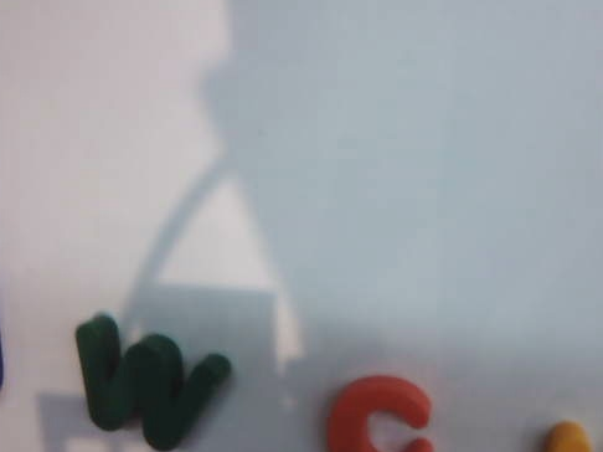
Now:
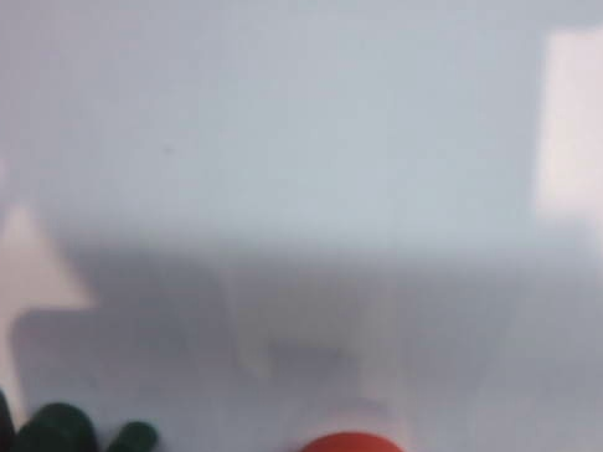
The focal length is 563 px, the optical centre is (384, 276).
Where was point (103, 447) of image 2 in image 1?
[187, 373]
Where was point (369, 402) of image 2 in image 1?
[400, 351]
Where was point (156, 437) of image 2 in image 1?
[230, 367]
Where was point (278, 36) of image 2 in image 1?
[348, 53]
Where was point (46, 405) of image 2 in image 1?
[147, 335]
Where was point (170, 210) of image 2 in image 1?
[257, 183]
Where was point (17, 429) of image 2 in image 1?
[123, 353]
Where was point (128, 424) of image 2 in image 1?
[209, 355]
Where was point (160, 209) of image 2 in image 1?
[250, 181]
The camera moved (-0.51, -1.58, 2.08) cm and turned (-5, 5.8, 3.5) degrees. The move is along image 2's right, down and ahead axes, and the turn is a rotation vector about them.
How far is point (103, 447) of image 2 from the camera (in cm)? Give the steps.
Same point in image 1: (187, 373)
Lens distortion: small
Corrected for the turn = (187, 373) rotated by (5, -5.8, -3.5) degrees = (128, 340)
Disparity in y = 340 - 447 = -107 px
Pixels from centre = 340 - 276 = 64 px
Depth = (focal length * move down - pixels from centre * move ahead) / disparity = (563 * (-1.58) - 64 * 2.08) / (-107) = (-889.54 - 133.12) / (-107) = -1022.66 / (-107) = 9.6 cm
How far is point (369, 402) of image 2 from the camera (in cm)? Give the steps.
Same point in image 1: (400, 351)
Lens distortion: small
Corrected for the turn = (400, 351) rotated by (5, -5.8, -3.5) degrees = (346, 302)
Disparity in y = 302 - 402 = -100 px
Pixels from centre = 302 - 276 = 26 px
Depth = (focal length * move down - pixels from centre * move ahead) / disparity = (563 * (-1.58) - 26 * 2.08) / (-100) = (-889.54 - 54.08) / (-100) = -943.62 / (-100) = 9.4 cm
